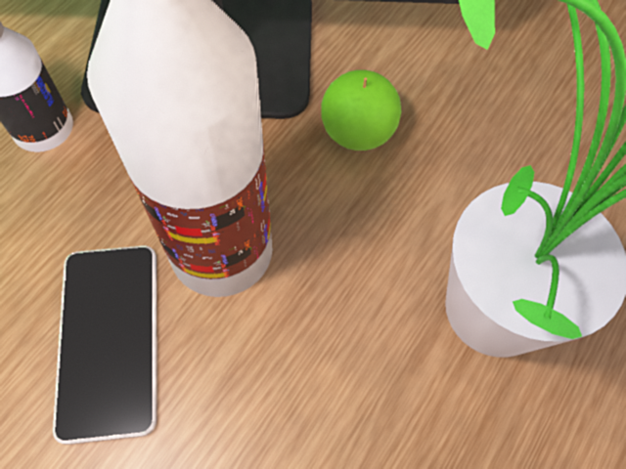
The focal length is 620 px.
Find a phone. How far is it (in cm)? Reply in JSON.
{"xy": [107, 346], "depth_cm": 49.1}
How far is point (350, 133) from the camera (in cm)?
54.1
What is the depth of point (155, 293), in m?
0.51
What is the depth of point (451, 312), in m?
0.49
